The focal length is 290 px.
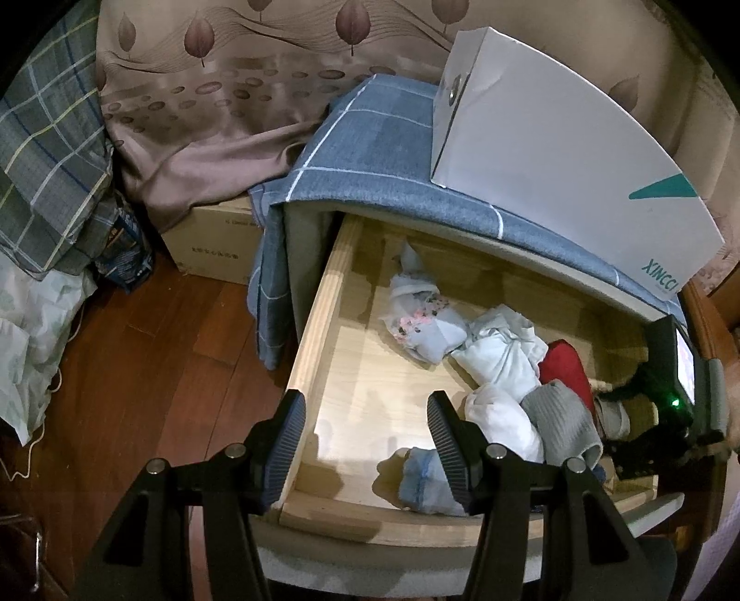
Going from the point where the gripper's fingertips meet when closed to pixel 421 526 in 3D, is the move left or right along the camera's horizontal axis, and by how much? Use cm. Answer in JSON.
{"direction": "right", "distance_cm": 3.2}

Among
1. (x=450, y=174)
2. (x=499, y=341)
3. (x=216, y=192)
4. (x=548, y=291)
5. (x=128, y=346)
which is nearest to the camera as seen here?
(x=450, y=174)

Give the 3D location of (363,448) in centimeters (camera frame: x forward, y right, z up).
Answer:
(21.6, -0.2, -10.7)

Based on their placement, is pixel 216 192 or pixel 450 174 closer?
pixel 450 174

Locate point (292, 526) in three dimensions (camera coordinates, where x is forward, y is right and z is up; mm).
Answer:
(120, -40, -113)

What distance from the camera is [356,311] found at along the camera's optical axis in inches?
10.81

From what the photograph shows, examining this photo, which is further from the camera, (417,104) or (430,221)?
(417,104)

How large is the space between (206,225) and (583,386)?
0.621 metres

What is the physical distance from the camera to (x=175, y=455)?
0.418 m

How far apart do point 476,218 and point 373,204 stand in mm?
61

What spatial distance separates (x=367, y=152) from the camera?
6.98 inches

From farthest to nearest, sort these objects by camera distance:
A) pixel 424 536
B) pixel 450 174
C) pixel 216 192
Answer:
1. pixel 216 192
2. pixel 450 174
3. pixel 424 536

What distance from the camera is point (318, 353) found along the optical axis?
17.6cm

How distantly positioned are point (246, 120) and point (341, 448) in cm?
57.6

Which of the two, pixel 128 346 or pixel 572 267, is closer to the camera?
pixel 572 267

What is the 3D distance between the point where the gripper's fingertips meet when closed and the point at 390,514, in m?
0.108

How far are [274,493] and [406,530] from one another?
0.103 meters

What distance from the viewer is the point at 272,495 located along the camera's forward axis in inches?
2.63

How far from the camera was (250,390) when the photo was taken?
51.7 centimetres

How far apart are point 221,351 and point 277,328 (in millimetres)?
321

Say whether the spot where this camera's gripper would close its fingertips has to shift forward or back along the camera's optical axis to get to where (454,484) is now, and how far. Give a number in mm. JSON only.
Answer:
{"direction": "back", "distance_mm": 55}

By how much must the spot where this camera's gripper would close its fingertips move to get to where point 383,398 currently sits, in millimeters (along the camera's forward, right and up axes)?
(109, 15, -35)

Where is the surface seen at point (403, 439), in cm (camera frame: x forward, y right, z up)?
(22.5, 3.2, -10.3)

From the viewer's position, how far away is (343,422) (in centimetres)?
22.4

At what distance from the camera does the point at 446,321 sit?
240 millimetres

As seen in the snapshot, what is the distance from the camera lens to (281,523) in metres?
0.120

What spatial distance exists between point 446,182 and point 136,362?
68.9 centimetres
